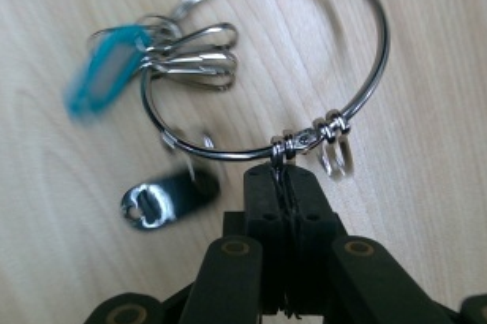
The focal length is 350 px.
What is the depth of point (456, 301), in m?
0.168
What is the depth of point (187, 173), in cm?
15.6
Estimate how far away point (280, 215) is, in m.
0.084
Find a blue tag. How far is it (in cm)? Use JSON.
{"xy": [98, 84], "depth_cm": 14.7}
